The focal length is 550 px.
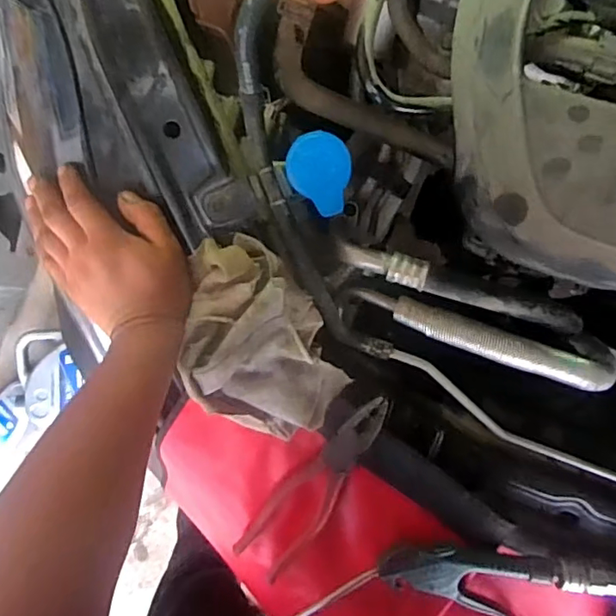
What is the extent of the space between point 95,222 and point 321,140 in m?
0.185

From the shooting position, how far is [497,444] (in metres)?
0.493

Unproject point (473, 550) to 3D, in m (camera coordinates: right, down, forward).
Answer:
(0.142, 0.208, 0.474)

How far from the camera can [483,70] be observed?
1.130 ft

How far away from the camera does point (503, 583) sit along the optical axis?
1.688 ft

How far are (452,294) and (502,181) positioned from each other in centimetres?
12.3

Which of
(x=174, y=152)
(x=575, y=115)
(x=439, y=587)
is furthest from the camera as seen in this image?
(x=439, y=587)

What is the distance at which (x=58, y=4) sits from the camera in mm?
408

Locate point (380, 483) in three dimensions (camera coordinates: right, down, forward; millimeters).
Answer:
(64, 155, 485)

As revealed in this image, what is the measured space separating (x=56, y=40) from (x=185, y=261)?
190mm

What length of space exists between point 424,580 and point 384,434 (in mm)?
130

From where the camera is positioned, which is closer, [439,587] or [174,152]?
[174,152]

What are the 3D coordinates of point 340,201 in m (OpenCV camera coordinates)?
(0.025, -0.081, 0.422)

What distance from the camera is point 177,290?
44.2 cm

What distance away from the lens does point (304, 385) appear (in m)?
0.461

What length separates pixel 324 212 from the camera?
1.403 ft

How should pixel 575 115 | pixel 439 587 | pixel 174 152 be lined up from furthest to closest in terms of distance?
1. pixel 439 587
2. pixel 174 152
3. pixel 575 115

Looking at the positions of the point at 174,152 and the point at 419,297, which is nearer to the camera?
the point at 174,152

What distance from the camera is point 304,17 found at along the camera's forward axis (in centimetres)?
44.2

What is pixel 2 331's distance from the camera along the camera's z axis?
4.306 ft

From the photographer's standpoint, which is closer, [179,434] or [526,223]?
[526,223]

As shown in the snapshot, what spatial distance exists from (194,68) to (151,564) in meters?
1.394

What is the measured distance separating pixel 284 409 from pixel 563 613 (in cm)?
32.6
